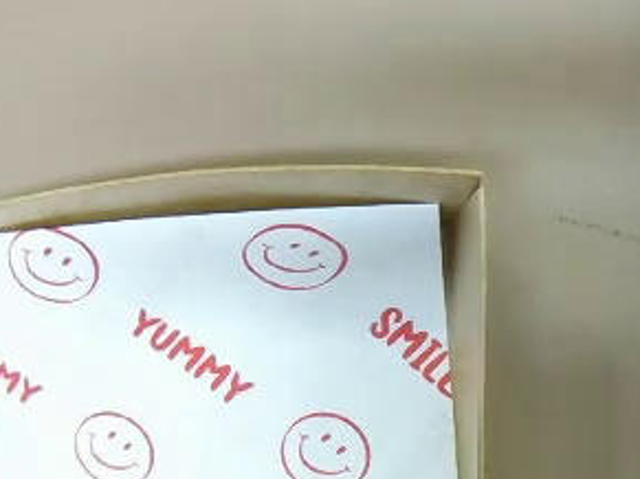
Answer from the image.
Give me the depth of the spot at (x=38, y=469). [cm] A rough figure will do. 16 centimetres.
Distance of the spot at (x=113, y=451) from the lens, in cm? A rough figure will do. 16 centimetres.
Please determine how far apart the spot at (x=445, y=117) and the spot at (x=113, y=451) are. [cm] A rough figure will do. 9 centimetres.
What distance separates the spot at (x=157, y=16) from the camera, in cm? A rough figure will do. 15 centimetres.
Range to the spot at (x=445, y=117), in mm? 140 millimetres.
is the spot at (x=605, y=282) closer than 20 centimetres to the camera Yes.
